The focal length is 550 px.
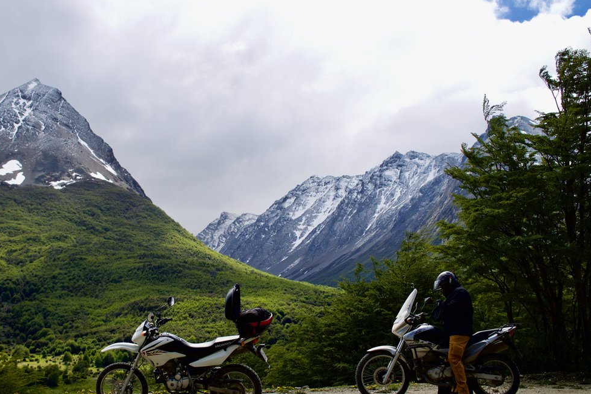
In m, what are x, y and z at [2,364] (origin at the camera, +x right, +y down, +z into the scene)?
(-13.76, 7.86, 25.17)

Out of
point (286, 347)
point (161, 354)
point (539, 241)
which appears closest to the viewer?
point (161, 354)

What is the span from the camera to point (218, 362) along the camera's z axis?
887 cm

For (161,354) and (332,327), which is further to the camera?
(332,327)

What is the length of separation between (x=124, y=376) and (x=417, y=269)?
1557cm

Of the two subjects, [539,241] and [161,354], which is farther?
[539,241]

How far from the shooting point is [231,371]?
9.03 m

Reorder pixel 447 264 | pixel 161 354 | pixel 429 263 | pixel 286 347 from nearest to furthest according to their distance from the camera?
1. pixel 161 354
2. pixel 447 264
3. pixel 429 263
4. pixel 286 347

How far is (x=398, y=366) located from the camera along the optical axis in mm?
9861

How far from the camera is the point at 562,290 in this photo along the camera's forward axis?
17.3m

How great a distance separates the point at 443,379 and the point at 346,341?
12817 millimetres

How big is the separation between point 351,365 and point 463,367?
12143 millimetres

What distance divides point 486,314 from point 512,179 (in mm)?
7020

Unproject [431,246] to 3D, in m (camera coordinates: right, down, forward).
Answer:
(4.50, 1.65, 18.54)

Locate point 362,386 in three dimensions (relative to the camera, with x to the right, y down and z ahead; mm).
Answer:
(1210, 3433, 10009)

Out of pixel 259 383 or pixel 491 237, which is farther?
pixel 491 237

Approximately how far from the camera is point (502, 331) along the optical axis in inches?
377

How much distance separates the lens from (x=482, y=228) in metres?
15.4

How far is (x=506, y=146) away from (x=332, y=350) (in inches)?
421

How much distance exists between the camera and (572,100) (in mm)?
16283

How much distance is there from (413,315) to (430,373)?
1.01m

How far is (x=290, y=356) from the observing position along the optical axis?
26.7m

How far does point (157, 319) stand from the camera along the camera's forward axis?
371 inches
